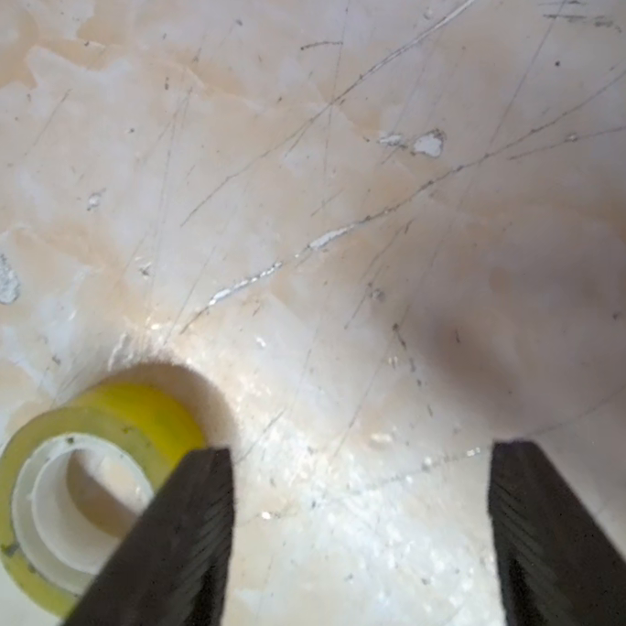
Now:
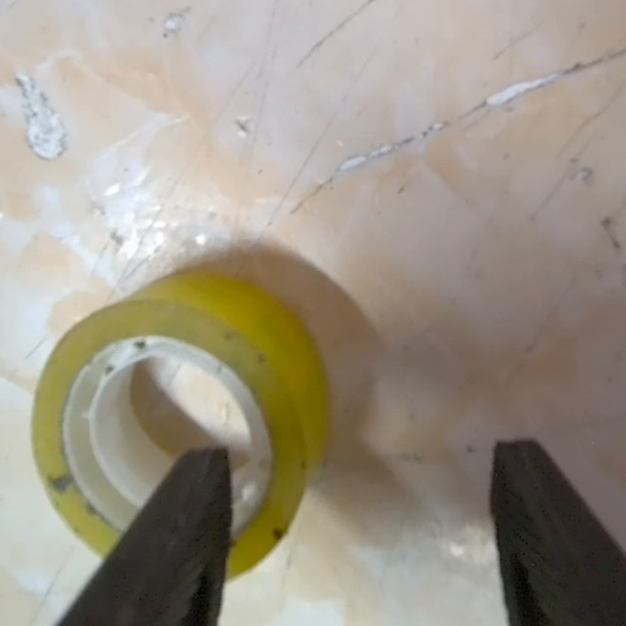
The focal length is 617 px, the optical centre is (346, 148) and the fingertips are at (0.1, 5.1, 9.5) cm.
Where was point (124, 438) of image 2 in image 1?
[60, 514]
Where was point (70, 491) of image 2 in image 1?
[16, 555]
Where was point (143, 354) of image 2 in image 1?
[72, 447]
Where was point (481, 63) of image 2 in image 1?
[304, 219]
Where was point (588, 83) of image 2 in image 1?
[375, 229]
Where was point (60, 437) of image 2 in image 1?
[10, 515]
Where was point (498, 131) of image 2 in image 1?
[318, 266]
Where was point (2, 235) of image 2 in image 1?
out of view
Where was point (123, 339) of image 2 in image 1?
[54, 437]
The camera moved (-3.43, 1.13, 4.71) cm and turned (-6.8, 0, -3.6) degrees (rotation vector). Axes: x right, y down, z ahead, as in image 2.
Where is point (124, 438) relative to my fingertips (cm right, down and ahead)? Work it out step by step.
Match in image 1: (60, 514)
Lens distortion: small
Without the rotation = (60, 514) rotated by (6.8, 0, 3.6) degrees = (58, 404)
Disparity in x = 58 - 124 = -66 px
Pixels from centre = 58 - 346 = -288 px
Depth = (focal length * move right - pixels from centre * move ahead) / disparity = (617 * (-3.43) - (-288) * 4.71) / (-66) = (-2116.31 - (-1356.48)) / (-66) = -759.83 / (-66) = 11.5 cm
Right of the camera: about -4.2 cm
Down from the camera: about 5.1 cm
Offset = (right, down, depth) - fingertips = (-4.2, 5.1, 11.5) - (0.1, 5.1, 9.5) = (-4.3, 0.0, 2.0) cm
Between the fingers? no
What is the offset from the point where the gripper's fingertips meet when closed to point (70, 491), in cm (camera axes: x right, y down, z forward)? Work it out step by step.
Match in image 1: (16, 555)
Lens distortion: small
Without the rotation = (16, 555) rotated by (6.8, 0, 3.6) degrees = (16, 438)
Disparity in x = 16 - 70 = -54 px
Pixels from centre = 16 - 346 = -330 px
Depth = (focal length * move right - pixels from centre * move ahead) / disparity = (617 * (-3.43) - (-330) * 4.71) / (-54) = (-2116.31 - (-1554.3)) / (-54) = -562.01 / (-54) = 10.4 cm
Right of the camera: about -4.7 cm
Down from the camera: about 5.4 cm
Offset = (right, down, depth) - fingertips = (-4.7, 5.4, 10.4) - (0.1, 5.1, 9.5) = (-4.8, 0.3, 0.9) cm
Between the fingers? maybe
